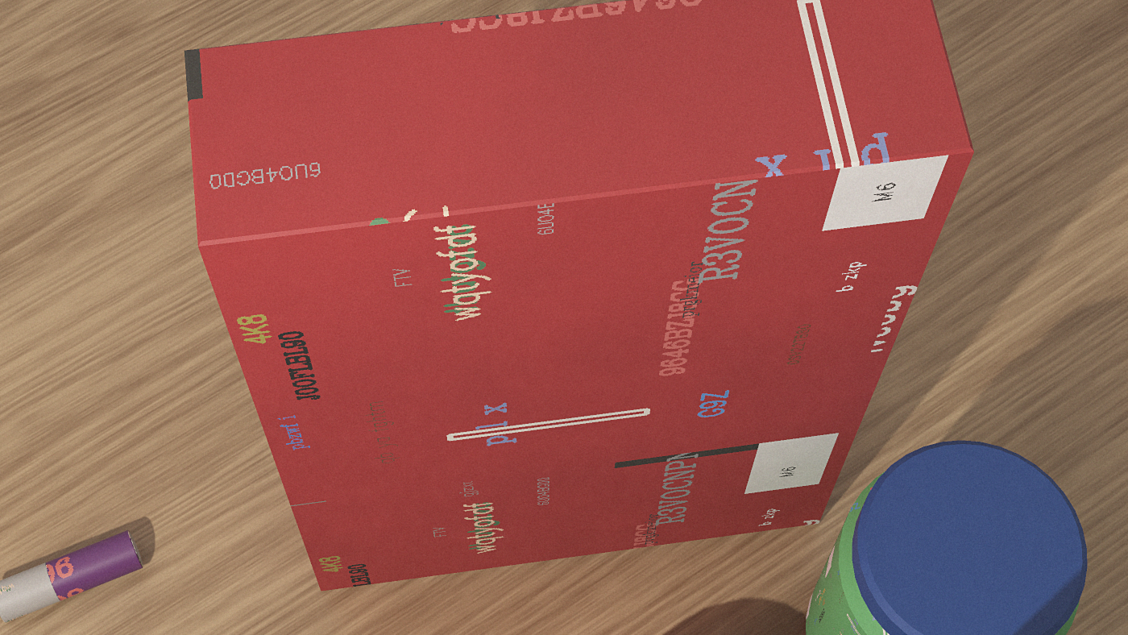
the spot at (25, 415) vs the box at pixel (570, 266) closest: the box at pixel (570, 266)
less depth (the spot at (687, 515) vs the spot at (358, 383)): the spot at (358, 383)
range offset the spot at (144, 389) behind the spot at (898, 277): 200mm
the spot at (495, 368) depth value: 503mm
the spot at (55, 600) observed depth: 645mm
